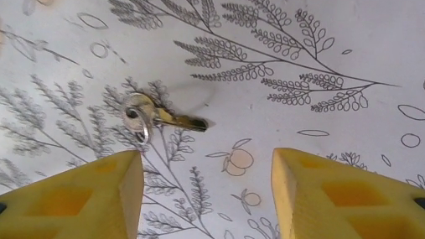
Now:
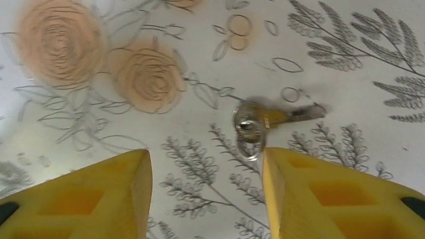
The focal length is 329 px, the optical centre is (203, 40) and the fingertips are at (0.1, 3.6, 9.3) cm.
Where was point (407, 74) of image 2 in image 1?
[205, 34]
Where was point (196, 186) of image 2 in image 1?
[29, 130]
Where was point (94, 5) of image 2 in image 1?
out of view
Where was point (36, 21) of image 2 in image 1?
out of view
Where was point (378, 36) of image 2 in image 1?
out of view
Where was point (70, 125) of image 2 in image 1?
out of view
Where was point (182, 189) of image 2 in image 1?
[17, 132]
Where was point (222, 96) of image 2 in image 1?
[38, 49]
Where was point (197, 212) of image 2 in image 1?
[34, 152]
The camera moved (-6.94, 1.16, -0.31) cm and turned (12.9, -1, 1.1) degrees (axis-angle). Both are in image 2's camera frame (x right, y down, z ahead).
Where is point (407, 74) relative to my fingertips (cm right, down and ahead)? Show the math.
In image 1: (205, 34)
Lens distortion: small
With the camera's turn undone = (205, 34) rotated by (-12.9, 1, -1.1) degrees = (211, 109)
Disparity in x = 211 - 407 = -196 px
Pixels from centre = 211 - 203 = 8 px
Depth = (focal length * move right - pixels from centre * move ahead) / disparity = (329 * (-6.94) - 8 * (-0.31)) / (-196) = (-2283.26 - (-2.48)) / (-196) = -2280.78 / (-196) = 11.6 cm
Right of the camera = (x - centre x) * depth / focal length = (407 - 203) * 11.6 / 329 = 7.2 cm
Down from the camera = (y - centre y) * depth / focal length = (74 - 40) * 11.6 / 329 = 1.2 cm
From the fingertips = (right, down, depth) - fingertips = (7.2, 1.2, 11.6) - (0.1, 3.6, 9.3) = (7.1, -2.4, 2.3) cm
Between the fingers? no
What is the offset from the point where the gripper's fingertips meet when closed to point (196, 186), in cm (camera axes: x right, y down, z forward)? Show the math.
In image 1: (29, 130)
Lens distortion: small
With the camera's turn undone = (29, 130) rotated by (-12.9, 1, -1.1) degrees = (23, 219)
Disparity in x = 23 - 196 = -173 px
Pixels from centre = 23 - 203 = -180 px
Depth = (focal length * move right - pixels from centre * move ahead) / disparity = (329 * (-6.94) - (-180) * (-0.31)) / (-173) = (-2283.26 - 55.8) / (-173) = -2339.06 / (-173) = 13.5 cm
Right of the camera = (x - centre x) * depth / focal length = (196 - 203) * 13.5 / 329 = -0.3 cm
Down from the camera = (y - centre y) * depth / focal length = (186 - 40) * 13.5 / 329 = 6.0 cm
From the fingertips = (right, down, depth) - fingertips = (-0.3, 6.0, 13.5) - (0.1, 3.6, 9.3) = (-0.4, 2.4, 4.2) cm
Between the fingers? no
